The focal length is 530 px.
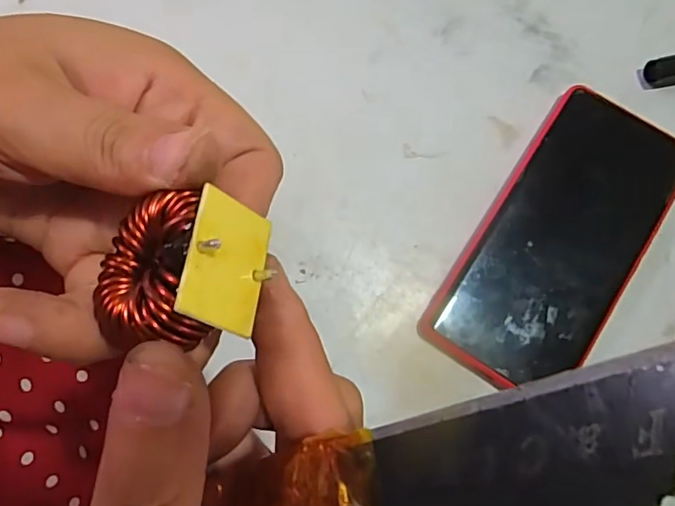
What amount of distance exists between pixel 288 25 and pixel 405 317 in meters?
0.188

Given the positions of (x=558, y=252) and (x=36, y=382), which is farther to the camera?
(x=36, y=382)

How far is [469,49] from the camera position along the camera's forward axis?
1.040 feet

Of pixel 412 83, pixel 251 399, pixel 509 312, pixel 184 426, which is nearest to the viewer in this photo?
pixel 184 426

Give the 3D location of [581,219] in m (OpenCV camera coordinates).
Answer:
(0.127, -0.017, 0.288)

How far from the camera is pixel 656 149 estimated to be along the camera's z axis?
30.0cm

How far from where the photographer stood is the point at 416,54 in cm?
31.2

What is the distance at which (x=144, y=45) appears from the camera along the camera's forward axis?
0.136 m

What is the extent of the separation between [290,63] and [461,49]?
10.0 cm

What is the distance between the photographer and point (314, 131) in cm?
30.2

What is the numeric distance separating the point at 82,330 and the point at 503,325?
215mm

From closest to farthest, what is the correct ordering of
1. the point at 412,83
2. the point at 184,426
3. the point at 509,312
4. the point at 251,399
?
the point at 184,426
the point at 251,399
the point at 509,312
the point at 412,83

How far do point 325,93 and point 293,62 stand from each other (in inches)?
1.11

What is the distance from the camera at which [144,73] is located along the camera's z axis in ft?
0.431

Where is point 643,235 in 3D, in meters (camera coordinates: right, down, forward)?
(0.159, -0.009, 0.292)

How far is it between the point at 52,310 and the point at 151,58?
0.224ft

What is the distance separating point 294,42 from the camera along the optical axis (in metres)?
0.318

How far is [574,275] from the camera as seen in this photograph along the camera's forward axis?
0.283 metres

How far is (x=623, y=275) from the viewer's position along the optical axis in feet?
0.941

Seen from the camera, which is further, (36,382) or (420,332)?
(36,382)

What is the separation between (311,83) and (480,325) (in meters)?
0.165

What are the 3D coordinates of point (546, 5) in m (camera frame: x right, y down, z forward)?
(0.123, -0.146, 0.325)
